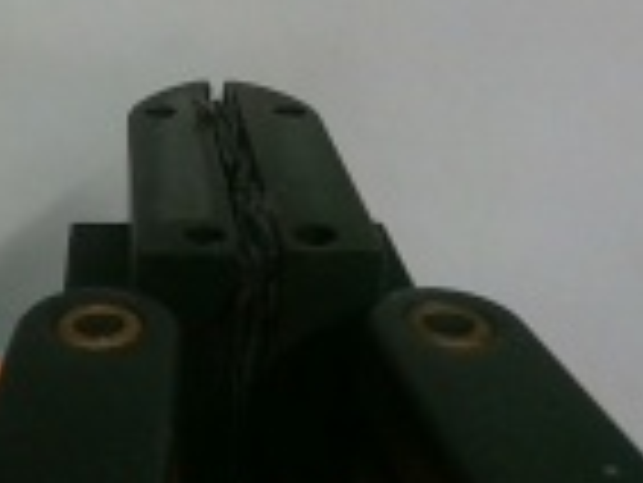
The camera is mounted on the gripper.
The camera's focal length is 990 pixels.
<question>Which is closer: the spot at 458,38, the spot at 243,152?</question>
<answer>the spot at 243,152</answer>
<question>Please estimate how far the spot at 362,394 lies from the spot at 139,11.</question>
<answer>approx. 87 mm</answer>
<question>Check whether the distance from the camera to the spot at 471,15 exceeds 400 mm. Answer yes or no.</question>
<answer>no</answer>
